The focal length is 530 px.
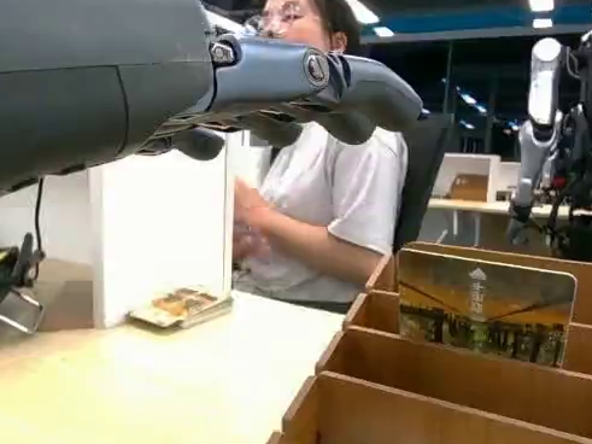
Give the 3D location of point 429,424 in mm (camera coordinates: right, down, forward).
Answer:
(43, 65, 167)

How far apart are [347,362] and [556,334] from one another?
0.07 meters

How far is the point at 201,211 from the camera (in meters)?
0.61

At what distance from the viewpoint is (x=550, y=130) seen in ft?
6.38

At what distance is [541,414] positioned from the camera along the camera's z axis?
17.4cm

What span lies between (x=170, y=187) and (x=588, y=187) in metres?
1.88

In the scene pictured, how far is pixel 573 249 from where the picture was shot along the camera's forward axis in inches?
78.77

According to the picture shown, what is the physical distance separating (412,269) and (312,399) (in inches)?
2.27

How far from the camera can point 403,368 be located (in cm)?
19.5

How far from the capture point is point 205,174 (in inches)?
24.01

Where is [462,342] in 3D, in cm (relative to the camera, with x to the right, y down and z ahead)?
(5.9, 4.3, 18.7)

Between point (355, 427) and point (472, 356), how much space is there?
0.05m

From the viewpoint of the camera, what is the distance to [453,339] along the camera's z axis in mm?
188

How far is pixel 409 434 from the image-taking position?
17.1cm

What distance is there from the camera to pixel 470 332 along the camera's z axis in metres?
0.18

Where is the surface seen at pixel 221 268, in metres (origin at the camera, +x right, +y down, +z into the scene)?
(-0.092, 0.058, 0.642)
